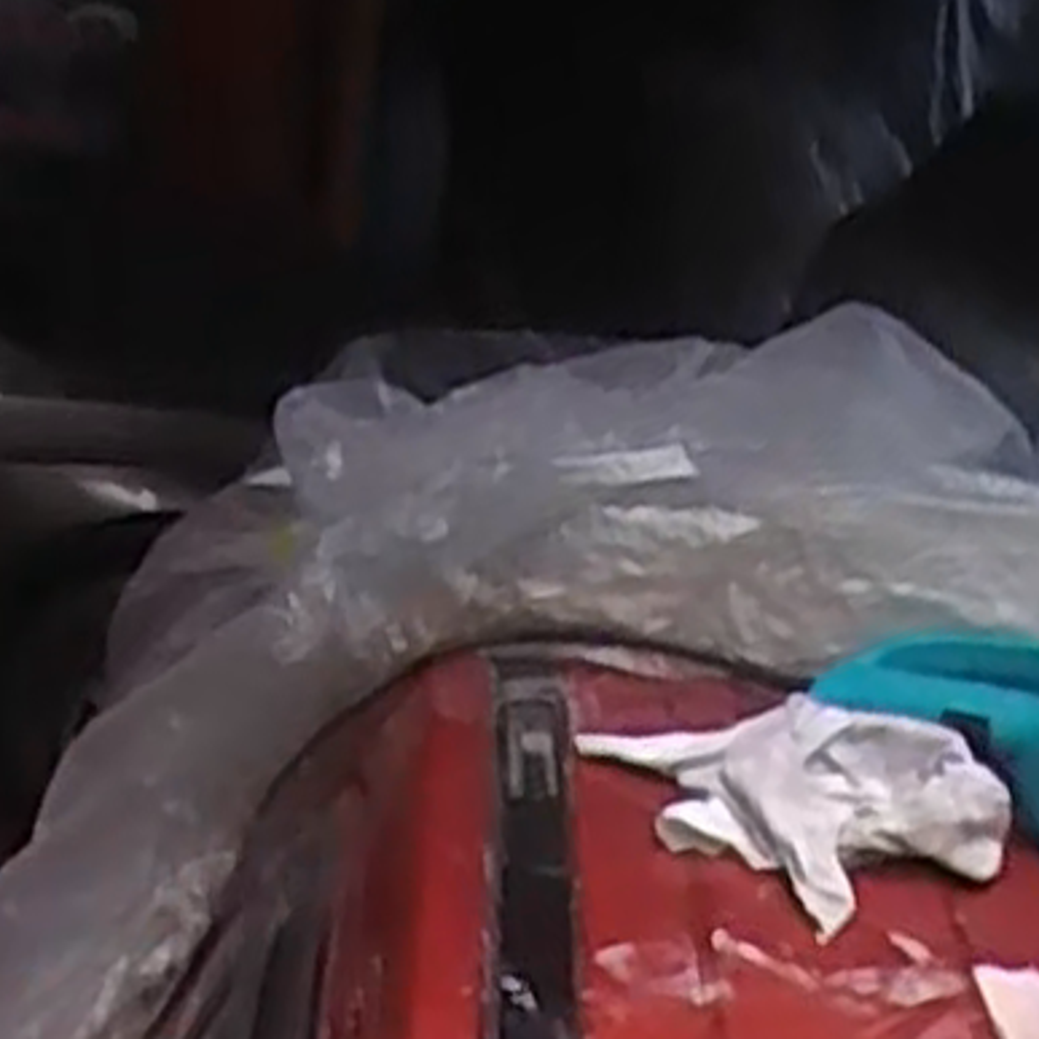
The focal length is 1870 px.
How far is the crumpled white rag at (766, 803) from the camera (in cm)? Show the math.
Endpoints: (575, 738), (1001, 866)
Physical span ≈ 20.6 cm
Apparent span = √((1001 − 575)² + (866 − 738)²) = 445 px
Depth = focal length × physical span ÷ apparent span = 1870 × 20.6 ÷ 445 = 86.6 cm
